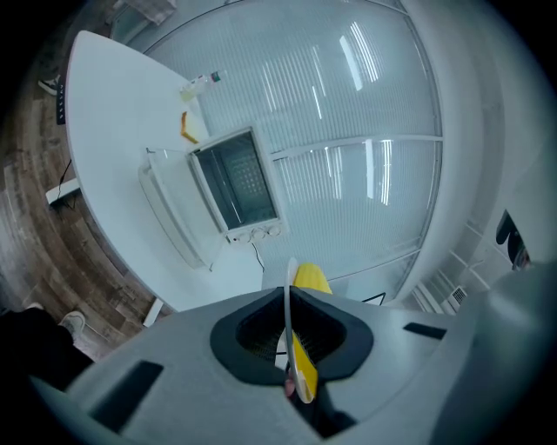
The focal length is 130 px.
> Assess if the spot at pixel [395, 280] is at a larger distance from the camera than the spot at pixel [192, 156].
yes
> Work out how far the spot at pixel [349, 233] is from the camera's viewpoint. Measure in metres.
0.881 m
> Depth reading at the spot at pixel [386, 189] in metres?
0.728 m
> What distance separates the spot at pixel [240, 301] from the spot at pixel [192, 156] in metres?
0.511 m
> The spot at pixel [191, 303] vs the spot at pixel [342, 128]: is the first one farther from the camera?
no
